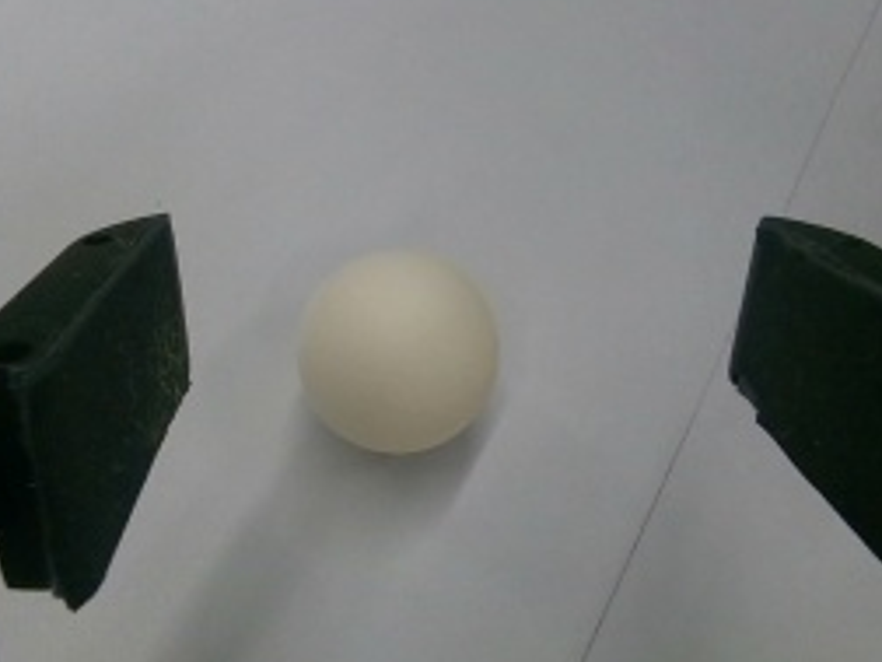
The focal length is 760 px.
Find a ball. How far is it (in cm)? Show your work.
Location: (400, 348)
Edges: (399, 250), (399, 453)
Apparent size = 453 - 250 = 203 px
Actual size ~ 3.8 cm
Depth = focal length * actual size / apparent size = 760 * 3.8 / 203 = 14.2 cm
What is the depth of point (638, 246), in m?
0.201
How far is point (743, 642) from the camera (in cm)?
15.6
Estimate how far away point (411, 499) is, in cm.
15.9
